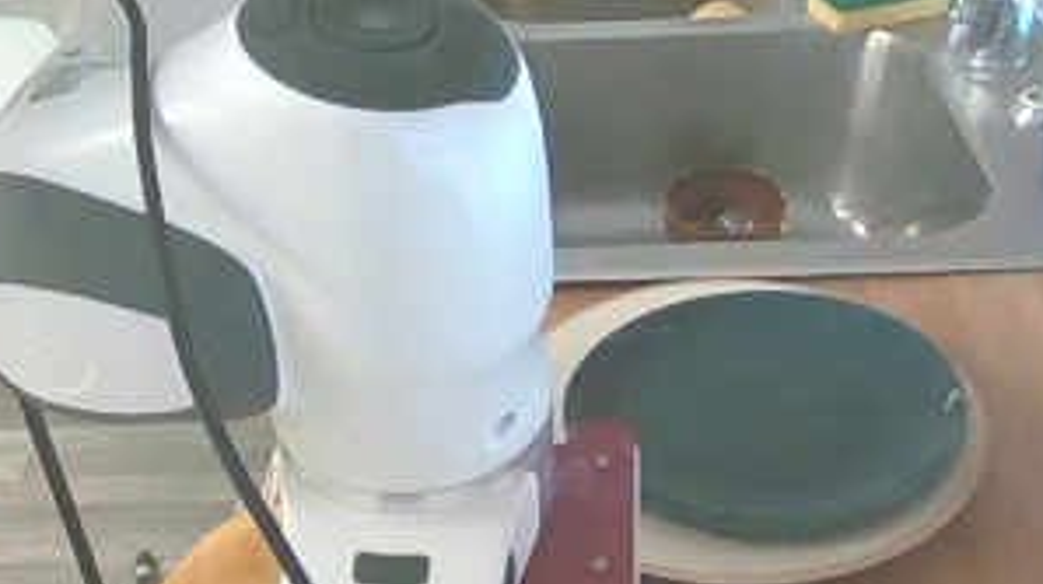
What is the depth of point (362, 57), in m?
0.325
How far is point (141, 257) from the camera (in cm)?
34.7
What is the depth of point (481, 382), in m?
0.372
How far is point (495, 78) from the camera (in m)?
0.334
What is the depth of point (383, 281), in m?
0.341
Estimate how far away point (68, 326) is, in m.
0.362
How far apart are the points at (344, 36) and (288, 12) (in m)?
0.017
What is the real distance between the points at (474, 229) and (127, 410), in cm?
11.3
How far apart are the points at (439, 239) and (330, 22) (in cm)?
6.0
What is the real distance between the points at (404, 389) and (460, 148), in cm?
7.3
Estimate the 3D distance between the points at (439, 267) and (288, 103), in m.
0.056
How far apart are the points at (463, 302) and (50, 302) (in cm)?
10.9
